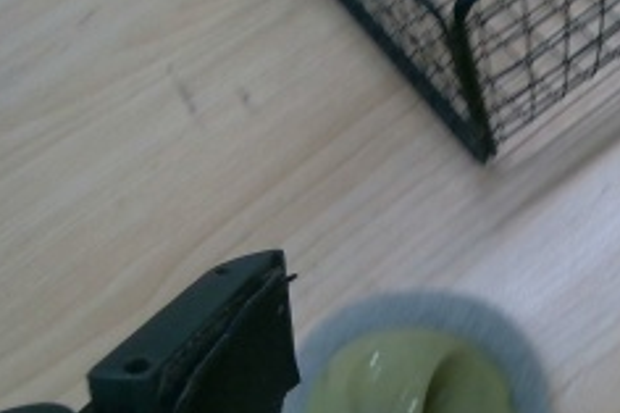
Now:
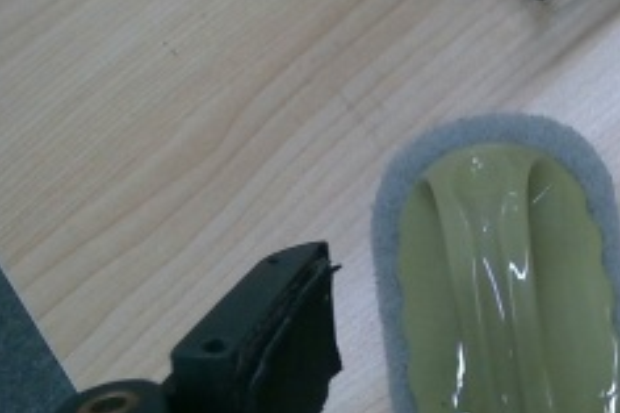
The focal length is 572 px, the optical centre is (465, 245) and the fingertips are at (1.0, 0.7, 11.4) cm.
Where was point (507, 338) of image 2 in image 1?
out of view
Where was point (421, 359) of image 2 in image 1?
out of view
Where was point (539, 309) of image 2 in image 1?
out of view
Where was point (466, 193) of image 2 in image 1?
[357, 398]
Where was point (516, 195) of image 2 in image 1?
[412, 404]
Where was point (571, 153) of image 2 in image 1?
[498, 338]
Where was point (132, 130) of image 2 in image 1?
[67, 280]
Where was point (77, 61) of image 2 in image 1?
[26, 208]
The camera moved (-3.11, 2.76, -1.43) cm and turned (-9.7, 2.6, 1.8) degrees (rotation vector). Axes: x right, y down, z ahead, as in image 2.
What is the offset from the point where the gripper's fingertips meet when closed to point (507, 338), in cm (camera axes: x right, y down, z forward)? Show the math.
Match in image 1: out of view, so can't triangulate
Estimated depth ≈ 15.2 cm
Right of the camera = (x − centre x) × depth ÷ focal length = (507 − 465) × 15.2 ÷ 572 = 1.1 cm
Down from the camera = (y − centre y) × depth ÷ focal length = (338 − 245) × 15.2 ÷ 572 = 2.5 cm
Offset = (right, down, depth) − fingertips = (1.1, 2.5, 15.2) − (1.0, 0.7, 11.4) = (0.1, 1.8, 3.8) cm
Would the fingertips close on that exact spot? no
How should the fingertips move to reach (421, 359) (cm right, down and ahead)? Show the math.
Match in image 1: out of view, so can't triangulate
Estimated depth ≈ 16.3 cm
Right of the camera = (x − centre x) × depth ÷ focal length = (421 − 465) × 16.3 ÷ 572 = -1.3 cm
Down from the camera = (y − centre y) × depth ÷ focal length = (359 − 245) × 16.3 ÷ 572 = 3.2 cm
Offset = (right, down, depth) − fingertips = (-1.3, 3.2, 16.3) − (1.0, 0.7, 11.4) = (-2.3, 2.5, 4.9) cm
Would the fingertips close on that exact spot? no
